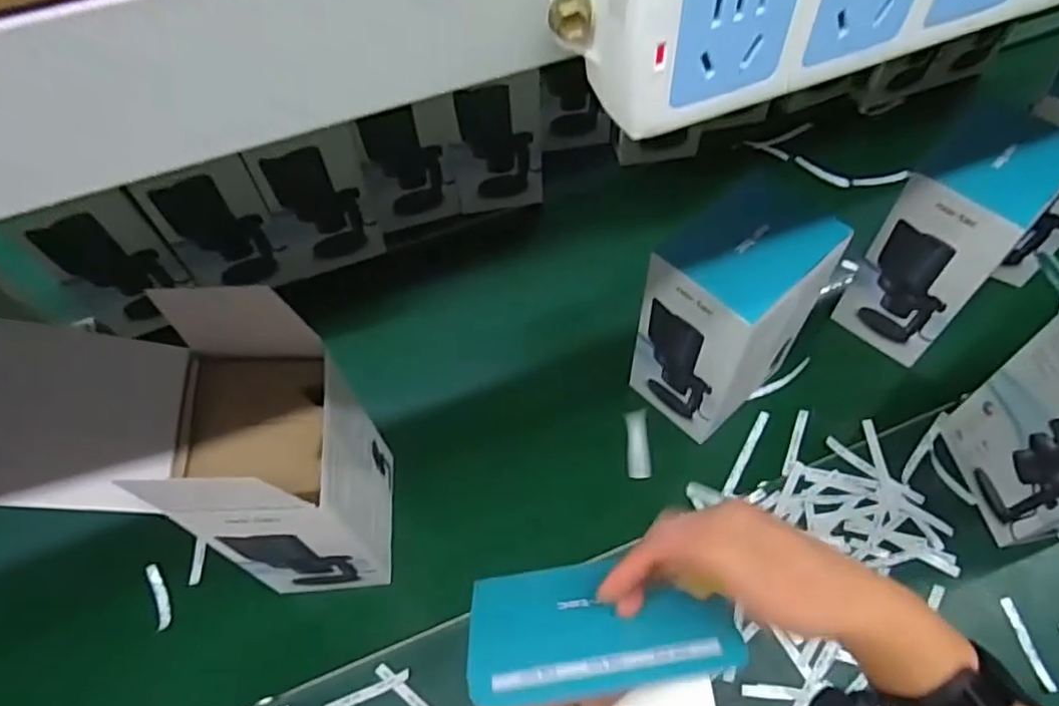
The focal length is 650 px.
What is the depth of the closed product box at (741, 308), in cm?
68.9
